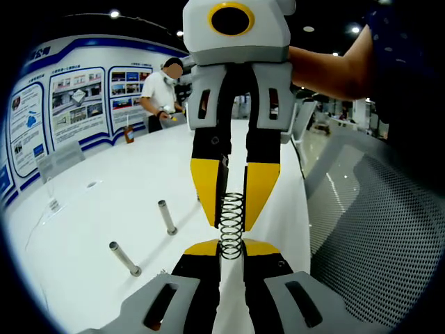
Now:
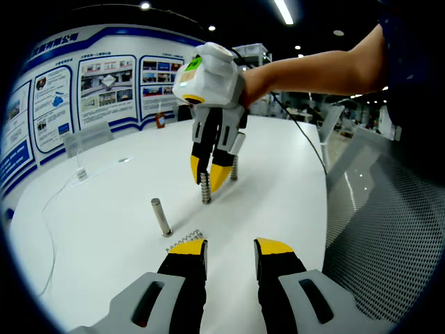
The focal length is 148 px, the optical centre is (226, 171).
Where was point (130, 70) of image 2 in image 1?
[99, 83]
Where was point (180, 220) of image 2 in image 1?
[148, 256]
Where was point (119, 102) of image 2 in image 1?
[90, 118]
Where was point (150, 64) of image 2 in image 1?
[119, 75]
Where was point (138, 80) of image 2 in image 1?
[107, 93]
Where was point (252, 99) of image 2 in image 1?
moved
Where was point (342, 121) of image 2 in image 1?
[315, 115]
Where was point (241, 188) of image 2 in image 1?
hidden
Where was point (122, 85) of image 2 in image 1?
[92, 99]
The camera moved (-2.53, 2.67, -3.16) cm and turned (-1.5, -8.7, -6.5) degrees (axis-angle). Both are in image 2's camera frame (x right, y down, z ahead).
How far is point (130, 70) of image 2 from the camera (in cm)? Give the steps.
In image 1: (99, 83)
Lens distortion: too large to triangulate
Depth by eye ≈ 144.2 cm
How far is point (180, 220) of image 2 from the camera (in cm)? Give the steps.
In image 1: (148, 256)
Lens distortion: too large to triangulate
Depth by eye ≈ 20.8 cm
